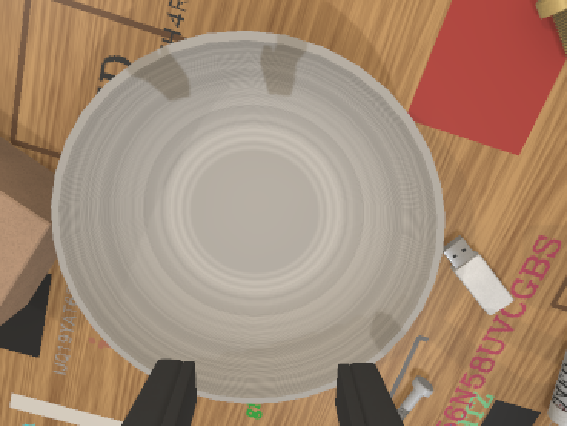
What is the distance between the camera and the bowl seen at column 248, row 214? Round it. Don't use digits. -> Twenty centimetres
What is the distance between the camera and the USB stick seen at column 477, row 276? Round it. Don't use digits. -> Twenty-one centimetres
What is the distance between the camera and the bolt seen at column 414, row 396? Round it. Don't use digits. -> Twenty-three centimetres
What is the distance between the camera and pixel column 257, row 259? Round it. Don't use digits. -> Twenty-one centimetres
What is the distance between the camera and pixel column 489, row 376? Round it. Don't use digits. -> Twenty-three centimetres
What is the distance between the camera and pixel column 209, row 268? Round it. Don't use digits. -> Twenty-one centimetres
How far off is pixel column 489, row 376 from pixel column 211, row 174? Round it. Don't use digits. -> Twenty centimetres
